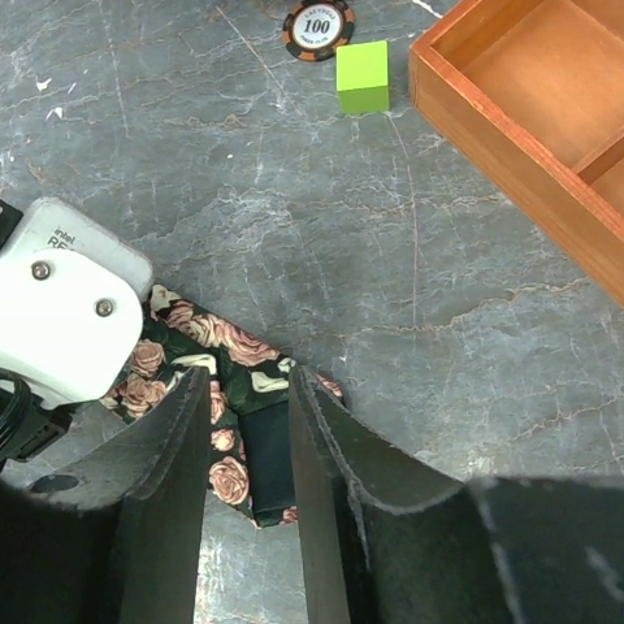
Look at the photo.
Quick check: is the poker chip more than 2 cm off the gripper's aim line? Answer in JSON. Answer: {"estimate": true}
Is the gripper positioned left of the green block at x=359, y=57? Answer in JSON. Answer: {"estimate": true}
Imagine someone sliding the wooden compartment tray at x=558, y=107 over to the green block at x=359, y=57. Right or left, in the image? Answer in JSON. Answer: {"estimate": "left"}
